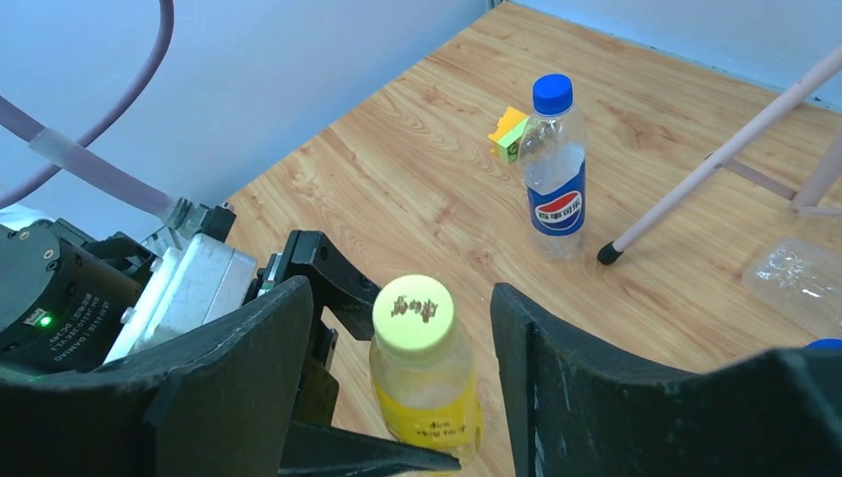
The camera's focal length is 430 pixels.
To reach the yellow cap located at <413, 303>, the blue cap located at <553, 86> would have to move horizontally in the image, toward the left.
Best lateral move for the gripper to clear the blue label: left.
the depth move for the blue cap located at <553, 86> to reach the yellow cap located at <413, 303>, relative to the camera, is closer
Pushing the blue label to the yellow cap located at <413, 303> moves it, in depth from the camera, closer
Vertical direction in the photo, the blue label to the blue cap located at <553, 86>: up.
